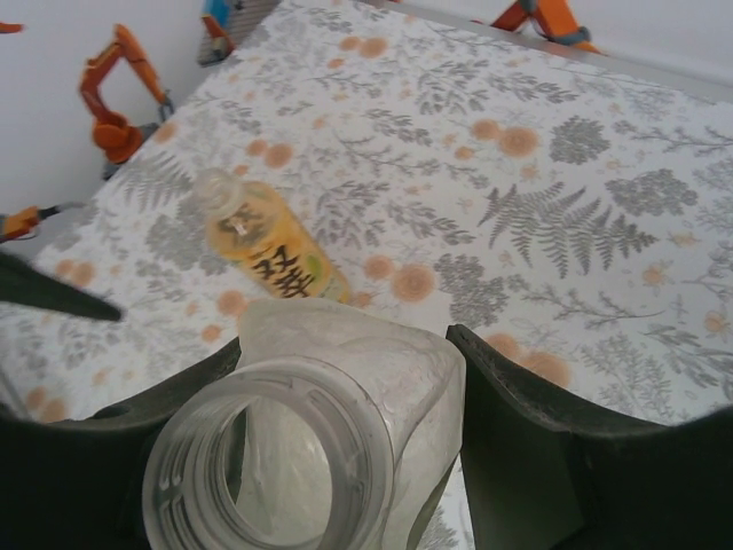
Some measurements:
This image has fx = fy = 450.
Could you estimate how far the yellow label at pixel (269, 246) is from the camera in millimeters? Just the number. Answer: 318
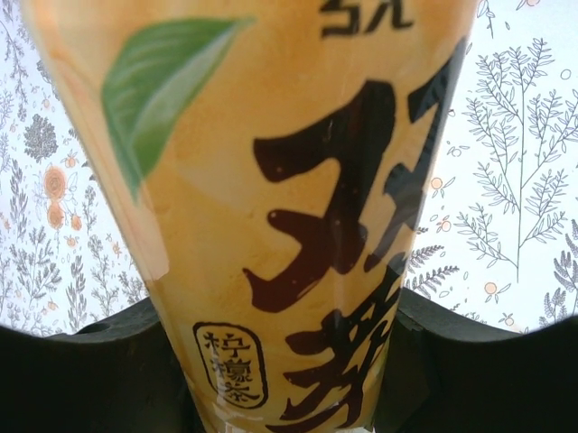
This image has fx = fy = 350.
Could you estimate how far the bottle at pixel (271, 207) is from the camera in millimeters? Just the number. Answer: 51
